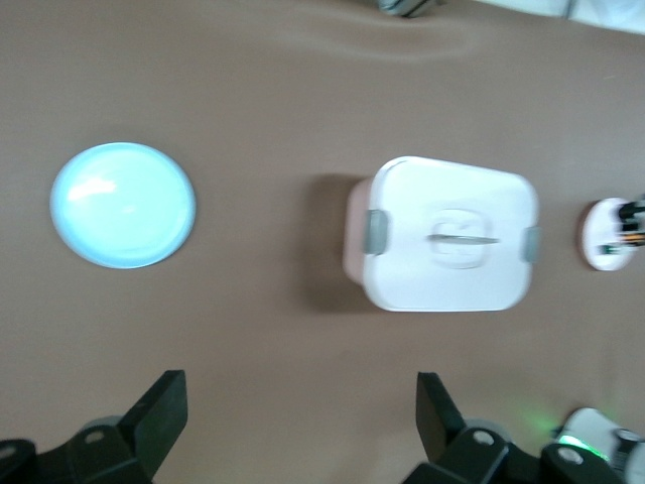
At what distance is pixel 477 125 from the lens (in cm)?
81.8

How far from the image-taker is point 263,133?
2.159 ft

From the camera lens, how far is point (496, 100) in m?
0.831

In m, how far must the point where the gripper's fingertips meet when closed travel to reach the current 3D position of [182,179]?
0.515

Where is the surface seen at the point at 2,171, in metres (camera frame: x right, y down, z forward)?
(-0.445, -0.102, 0.533)

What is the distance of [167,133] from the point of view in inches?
23.81

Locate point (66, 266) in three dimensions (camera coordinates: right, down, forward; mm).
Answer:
(-382, 30, 569)

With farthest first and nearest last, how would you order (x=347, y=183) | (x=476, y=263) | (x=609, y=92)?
1. (x=609, y=92)
2. (x=347, y=183)
3. (x=476, y=263)

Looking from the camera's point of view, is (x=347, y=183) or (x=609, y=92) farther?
(x=609, y=92)

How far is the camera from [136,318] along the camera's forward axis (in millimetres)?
609

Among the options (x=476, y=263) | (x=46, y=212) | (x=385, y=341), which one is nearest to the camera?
(x=46, y=212)

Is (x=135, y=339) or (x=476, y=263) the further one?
(x=476, y=263)

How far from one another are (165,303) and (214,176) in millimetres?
217

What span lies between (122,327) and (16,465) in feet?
1.862

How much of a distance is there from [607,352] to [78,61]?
1323 millimetres

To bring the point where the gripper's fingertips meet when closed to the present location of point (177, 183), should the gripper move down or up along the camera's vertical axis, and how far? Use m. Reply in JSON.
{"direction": "up", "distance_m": 0.160}

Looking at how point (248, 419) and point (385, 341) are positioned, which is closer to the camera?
point (248, 419)

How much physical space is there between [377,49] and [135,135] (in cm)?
45.2

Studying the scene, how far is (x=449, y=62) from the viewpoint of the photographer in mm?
781

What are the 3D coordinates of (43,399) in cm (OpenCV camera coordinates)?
(-41.6, 22.7, 57.2)

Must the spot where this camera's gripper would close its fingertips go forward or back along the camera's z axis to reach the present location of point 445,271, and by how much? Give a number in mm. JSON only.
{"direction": "forward", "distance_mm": 466}

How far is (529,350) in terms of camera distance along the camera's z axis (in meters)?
0.927

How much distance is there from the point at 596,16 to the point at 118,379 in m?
1.262

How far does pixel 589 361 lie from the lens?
100.8cm

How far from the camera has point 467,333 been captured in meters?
0.852

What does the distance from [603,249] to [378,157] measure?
675 millimetres

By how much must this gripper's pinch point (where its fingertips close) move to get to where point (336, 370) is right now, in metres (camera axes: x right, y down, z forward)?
(0.030, 0.174, 0.577)
